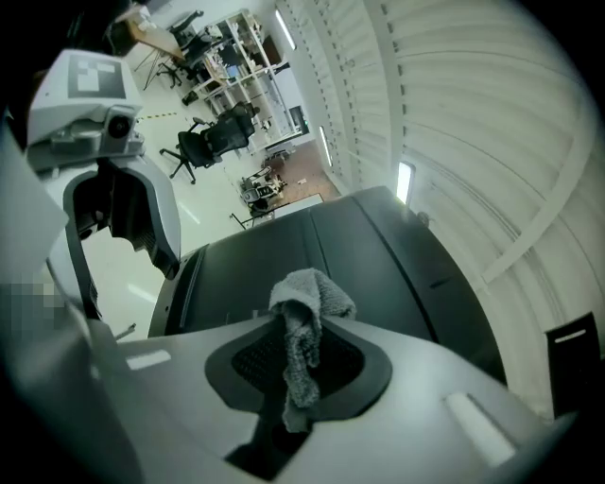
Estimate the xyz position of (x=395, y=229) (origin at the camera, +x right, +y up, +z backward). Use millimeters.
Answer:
(182, 26, -253)

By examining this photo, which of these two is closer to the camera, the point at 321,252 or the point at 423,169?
the point at 321,252

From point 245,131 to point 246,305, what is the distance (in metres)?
2.241

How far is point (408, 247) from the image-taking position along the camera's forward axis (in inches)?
8.66

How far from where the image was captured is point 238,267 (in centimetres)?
30.9

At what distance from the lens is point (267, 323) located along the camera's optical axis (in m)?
0.081

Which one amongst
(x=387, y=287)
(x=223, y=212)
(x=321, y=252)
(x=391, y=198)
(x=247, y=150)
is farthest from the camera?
(x=247, y=150)

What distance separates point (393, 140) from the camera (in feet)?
4.557

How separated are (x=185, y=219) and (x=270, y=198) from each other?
2802 mm

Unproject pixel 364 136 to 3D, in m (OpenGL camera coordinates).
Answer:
(1.151, 2.001, -2.213)

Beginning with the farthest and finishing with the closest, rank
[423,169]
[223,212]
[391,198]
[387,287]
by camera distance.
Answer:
[223,212]
[423,169]
[391,198]
[387,287]

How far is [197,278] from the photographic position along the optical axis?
330mm

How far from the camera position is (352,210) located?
1.031ft

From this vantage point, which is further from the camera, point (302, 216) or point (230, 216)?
point (230, 216)

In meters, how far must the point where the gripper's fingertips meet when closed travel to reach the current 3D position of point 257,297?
0.164

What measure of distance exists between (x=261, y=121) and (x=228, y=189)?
2315mm

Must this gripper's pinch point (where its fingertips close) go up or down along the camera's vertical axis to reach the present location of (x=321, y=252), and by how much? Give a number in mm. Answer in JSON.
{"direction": "up", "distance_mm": 34}

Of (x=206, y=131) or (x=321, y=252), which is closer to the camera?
(x=321, y=252)

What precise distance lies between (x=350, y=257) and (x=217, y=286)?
291 millimetres

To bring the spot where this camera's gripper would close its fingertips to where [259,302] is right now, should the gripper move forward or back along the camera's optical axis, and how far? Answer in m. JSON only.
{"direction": "forward", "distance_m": 0.129}

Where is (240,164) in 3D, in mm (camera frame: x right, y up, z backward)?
(-1763, 2174, -3528)

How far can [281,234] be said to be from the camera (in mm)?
331

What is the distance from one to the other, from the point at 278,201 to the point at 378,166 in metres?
2.950

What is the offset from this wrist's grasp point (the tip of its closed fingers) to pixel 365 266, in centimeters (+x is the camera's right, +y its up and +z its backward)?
(10.7, 1.4, -11.3)

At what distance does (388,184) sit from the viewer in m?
2.029

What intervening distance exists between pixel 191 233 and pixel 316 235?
196.7cm

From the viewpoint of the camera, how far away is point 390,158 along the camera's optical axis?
158.5 cm
